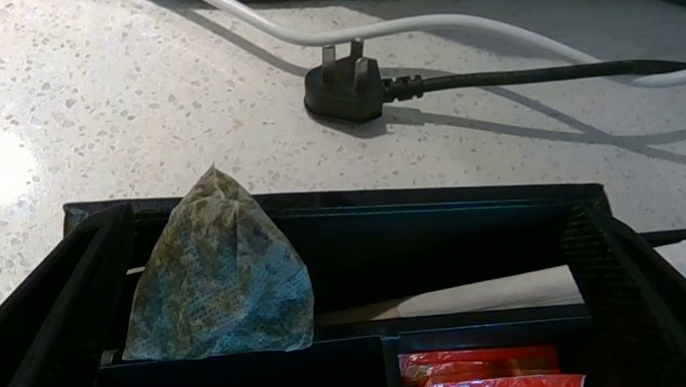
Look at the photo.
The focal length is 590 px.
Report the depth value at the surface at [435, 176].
~30.2 cm
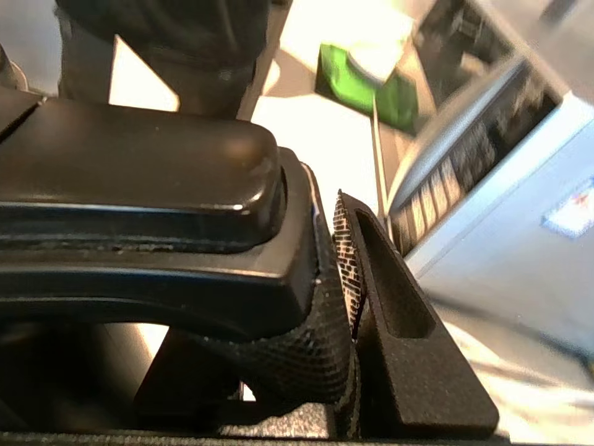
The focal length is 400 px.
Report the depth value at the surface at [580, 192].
~38.5 cm
